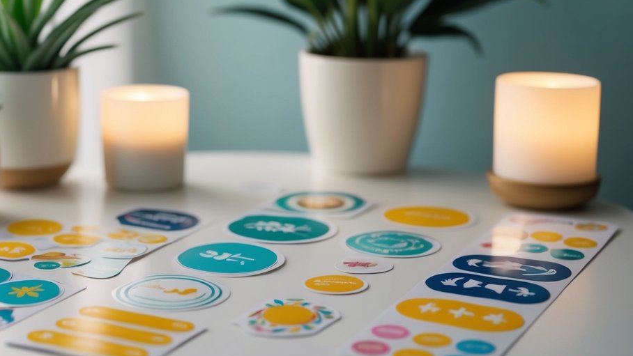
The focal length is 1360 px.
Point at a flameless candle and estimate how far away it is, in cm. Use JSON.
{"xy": [144, 136], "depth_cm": 120.2}
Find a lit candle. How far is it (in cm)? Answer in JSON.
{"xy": [546, 127], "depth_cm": 113.4}
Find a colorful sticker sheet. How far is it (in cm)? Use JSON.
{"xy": [481, 298], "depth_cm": 95.0}
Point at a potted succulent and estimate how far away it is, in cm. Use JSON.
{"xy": [31, 47], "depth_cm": 120.4}
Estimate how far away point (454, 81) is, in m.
1.473
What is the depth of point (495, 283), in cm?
97.5
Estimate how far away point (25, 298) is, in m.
0.949
